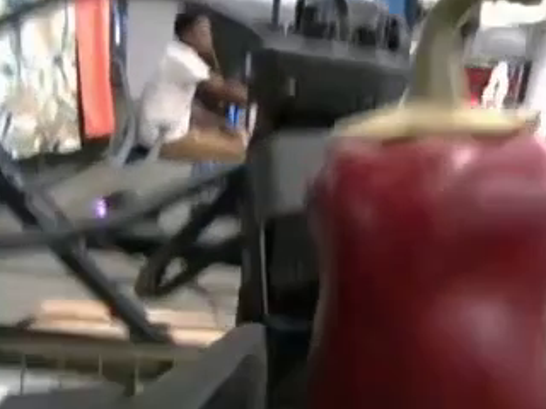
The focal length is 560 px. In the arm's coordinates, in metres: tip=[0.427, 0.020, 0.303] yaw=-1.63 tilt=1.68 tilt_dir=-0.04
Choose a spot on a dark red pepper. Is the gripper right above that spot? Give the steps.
Dark red pepper: pixel (437, 287)
Spot straight below the gripper: (394, 352)
Gap right in the image ≈ 0.000 m
Gap up in the image ≈ -0.027 m (as if seen from straight overhead; perspective puts the point's pixel above the landing spot)
Image right, in the arm's axes = (cos(yaw), sin(yaw)) = (cos(-1.63), sin(-1.63)) = (-0.059, -0.998)
Image up, in the arm's axes = (-sin(yaw), cos(yaw)) = (0.998, -0.059)
Move = gap right × image right + gap up × image up = 0.000 × (-0.059, -0.998) + (-0.027) × (0.998, -0.059) = (-0.027, 0.002) m
New position = tip + move = (0.427, 0.020) + (-0.027, 0.002) = (0.400, 0.022) m
Length of the move = √((-0.027)² + 0.002²) = 0.027 m
Lined up (within 0.02 m)? 0.027 ≥ 0.02, so no
